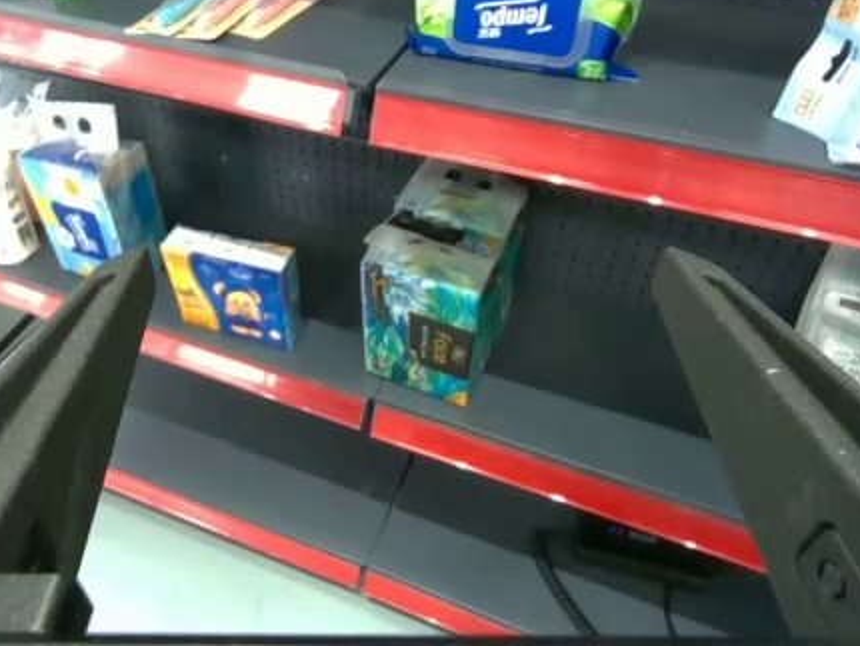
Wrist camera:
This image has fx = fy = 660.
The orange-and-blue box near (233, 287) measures 15.8 centimeters across.
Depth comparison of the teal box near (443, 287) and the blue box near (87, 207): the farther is the blue box.
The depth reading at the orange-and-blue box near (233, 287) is 75.4 centimeters.
